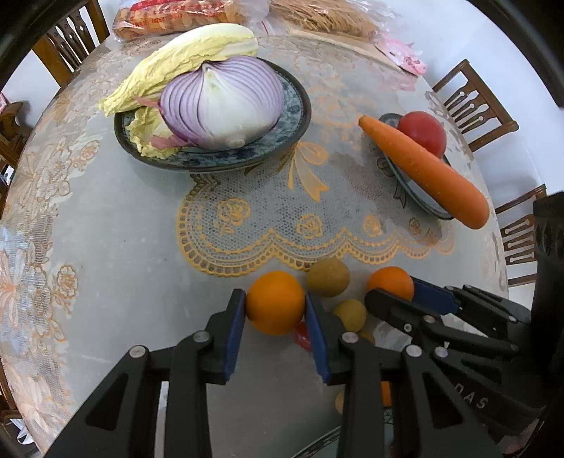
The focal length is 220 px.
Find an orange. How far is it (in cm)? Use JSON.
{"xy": [275, 305], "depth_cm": 10.6}
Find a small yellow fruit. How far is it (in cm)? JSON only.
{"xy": [351, 310], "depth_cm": 12.7}
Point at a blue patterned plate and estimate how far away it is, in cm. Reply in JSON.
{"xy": [292, 123], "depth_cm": 16.5}
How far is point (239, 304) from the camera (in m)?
0.103
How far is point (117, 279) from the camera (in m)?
0.117
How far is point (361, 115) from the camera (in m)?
0.214
